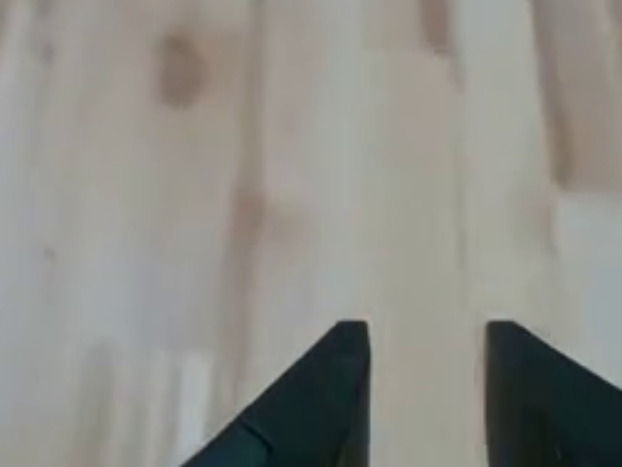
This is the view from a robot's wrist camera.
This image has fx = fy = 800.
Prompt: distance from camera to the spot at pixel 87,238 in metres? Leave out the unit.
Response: 0.269

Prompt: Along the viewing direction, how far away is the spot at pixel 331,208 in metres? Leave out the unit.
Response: 0.298

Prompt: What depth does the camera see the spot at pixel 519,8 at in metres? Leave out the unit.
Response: 0.373

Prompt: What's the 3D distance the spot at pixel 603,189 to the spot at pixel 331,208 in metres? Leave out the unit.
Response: 0.124

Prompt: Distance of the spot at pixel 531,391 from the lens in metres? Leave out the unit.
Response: 0.080

